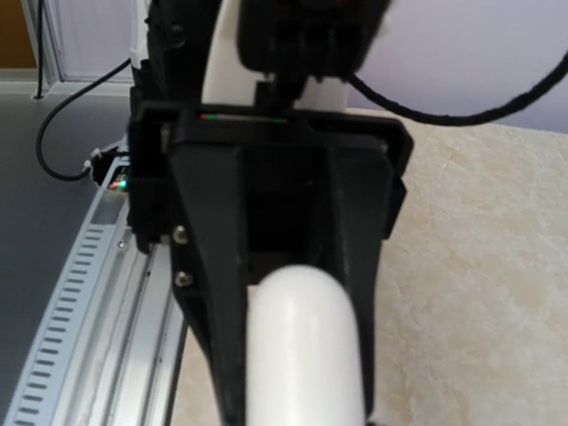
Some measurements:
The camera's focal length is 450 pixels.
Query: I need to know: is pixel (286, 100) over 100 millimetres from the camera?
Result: yes
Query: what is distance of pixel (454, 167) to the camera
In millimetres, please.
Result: roughly 571 millimetres
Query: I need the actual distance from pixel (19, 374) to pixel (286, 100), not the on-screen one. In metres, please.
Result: roughly 0.337 metres
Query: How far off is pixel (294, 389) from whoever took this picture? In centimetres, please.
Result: roughly 8.6 centimetres
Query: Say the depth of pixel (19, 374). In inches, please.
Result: roughly 13.2 inches
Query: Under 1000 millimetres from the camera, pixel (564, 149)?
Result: yes
